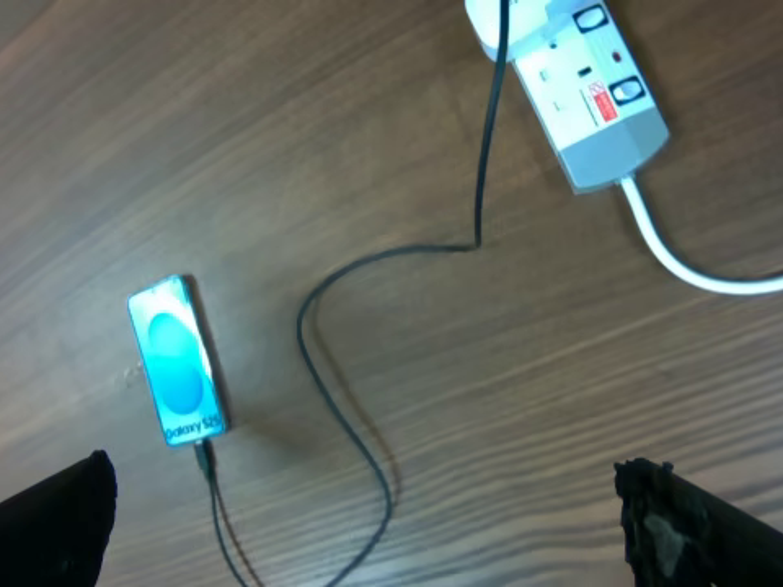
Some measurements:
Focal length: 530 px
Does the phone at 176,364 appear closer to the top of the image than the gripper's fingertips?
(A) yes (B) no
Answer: A
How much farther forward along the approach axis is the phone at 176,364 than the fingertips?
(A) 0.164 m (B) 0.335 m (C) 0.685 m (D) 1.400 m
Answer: B
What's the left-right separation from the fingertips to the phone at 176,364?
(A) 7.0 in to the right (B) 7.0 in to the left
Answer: B
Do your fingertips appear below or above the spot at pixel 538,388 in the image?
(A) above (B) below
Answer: B
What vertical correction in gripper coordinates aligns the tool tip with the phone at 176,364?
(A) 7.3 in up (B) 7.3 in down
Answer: B
